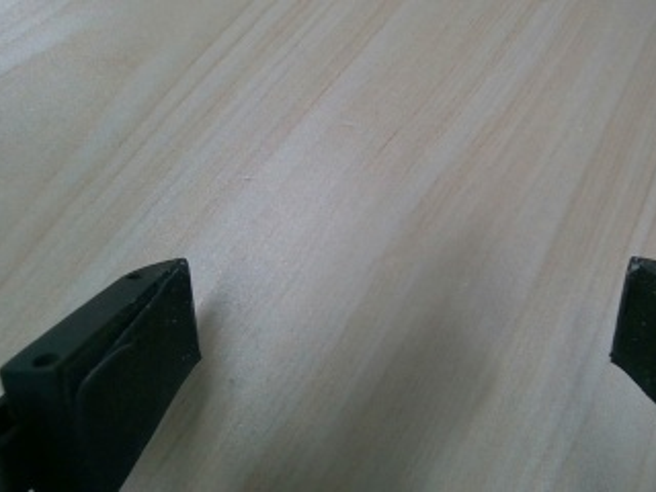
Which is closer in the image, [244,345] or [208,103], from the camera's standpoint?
[244,345]

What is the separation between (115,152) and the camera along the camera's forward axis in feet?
0.432

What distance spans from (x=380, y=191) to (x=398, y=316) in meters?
0.038

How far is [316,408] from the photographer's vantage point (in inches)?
4.52

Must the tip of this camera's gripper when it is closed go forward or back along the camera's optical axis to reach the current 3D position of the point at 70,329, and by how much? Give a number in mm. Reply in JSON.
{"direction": "back", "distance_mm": 47}

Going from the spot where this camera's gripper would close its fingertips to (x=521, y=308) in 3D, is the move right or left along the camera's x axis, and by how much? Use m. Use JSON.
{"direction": "right", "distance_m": 0.039}

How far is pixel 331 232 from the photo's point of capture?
0.427ft

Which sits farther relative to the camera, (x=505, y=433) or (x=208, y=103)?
(x=208, y=103)

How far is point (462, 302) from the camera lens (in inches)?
4.99

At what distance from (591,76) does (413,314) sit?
113 mm

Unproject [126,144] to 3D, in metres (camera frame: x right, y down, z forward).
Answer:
(-0.058, -0.029, 0.133)

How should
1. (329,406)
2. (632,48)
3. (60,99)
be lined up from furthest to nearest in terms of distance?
(632,48) → (60,99) → (329,406)

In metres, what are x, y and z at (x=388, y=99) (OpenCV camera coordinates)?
(0.020, -0.048, 0.146)

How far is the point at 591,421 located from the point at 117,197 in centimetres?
14.6

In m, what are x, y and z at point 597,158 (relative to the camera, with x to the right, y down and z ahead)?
(0.092, -0.030, 0.145)

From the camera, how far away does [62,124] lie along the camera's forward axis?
0.133 meters

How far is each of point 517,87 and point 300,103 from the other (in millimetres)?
77

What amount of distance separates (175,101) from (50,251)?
5.5 cm

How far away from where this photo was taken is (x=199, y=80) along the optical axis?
0.465ft

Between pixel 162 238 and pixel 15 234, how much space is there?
0.121 ft

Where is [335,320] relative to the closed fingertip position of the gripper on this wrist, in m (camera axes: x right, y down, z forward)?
(-0.016, 0.013, 0.010)

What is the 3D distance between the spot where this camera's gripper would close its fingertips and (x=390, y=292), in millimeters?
15

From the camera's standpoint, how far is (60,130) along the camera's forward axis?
132 millimetres

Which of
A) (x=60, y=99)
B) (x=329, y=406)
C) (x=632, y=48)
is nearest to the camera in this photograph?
(x=329, y=406)

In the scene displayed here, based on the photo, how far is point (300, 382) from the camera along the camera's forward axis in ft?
0.383

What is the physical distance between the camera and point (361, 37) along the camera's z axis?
15.3cm
